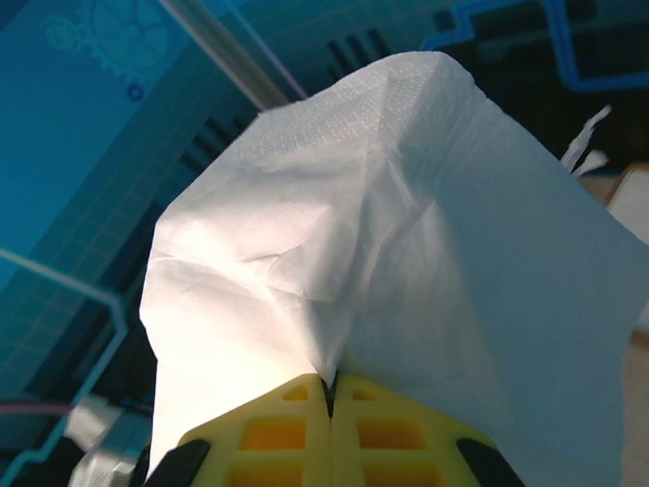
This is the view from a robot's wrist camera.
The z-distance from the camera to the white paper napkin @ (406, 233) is 4in.
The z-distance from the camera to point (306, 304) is 4in.
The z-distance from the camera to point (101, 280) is 27in.
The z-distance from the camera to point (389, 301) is 4in.
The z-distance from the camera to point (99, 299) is 27in.
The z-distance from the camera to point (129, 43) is 26in.
